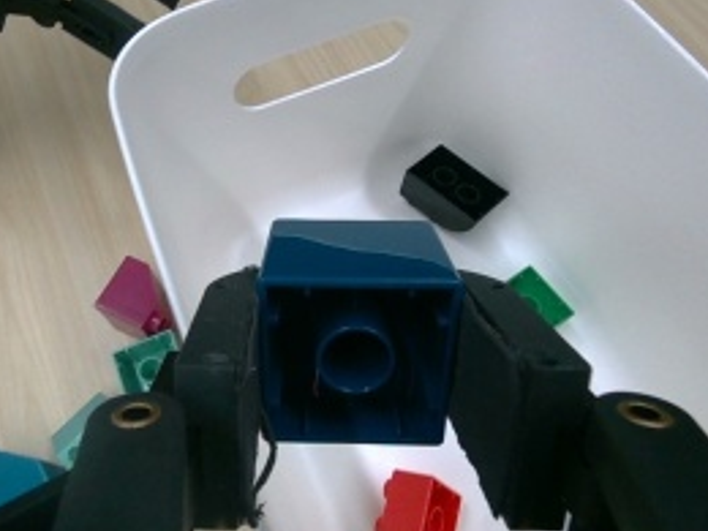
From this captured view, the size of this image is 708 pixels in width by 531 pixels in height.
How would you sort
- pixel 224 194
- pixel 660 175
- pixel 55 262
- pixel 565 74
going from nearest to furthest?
pixel 660 175, pixel 565 74, pixel 224 194, pixel 55 262

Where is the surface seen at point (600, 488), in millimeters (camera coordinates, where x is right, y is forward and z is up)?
(29, 71, -26)

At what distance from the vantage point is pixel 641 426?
0.226ft

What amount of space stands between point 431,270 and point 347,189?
249 mm

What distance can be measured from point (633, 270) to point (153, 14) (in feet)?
1.151

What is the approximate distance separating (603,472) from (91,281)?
1.011 feet

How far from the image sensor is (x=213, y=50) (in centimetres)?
22.6

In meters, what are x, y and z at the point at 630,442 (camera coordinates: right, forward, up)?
(0.030, 0.066, -0.019)

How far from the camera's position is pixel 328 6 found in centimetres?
23.5

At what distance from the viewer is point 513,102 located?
28.4 cm

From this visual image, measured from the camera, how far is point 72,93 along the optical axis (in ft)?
1.244

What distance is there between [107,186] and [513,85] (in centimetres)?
23.5

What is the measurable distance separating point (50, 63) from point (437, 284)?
39.8cm

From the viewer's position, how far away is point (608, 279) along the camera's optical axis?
285 mm

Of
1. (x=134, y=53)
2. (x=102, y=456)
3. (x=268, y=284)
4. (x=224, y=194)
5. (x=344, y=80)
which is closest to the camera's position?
(x=102, y=456)

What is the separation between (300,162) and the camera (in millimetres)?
309

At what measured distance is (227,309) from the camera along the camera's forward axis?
0.088 meters

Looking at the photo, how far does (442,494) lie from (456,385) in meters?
0.180

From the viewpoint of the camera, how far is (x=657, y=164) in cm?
23.1

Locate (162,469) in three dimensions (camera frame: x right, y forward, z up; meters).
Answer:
(-0.020, 0.059, -0.021)

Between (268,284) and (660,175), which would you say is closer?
(268,284)

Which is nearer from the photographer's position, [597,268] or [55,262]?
[597,268]

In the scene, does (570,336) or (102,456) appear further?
(570,336)
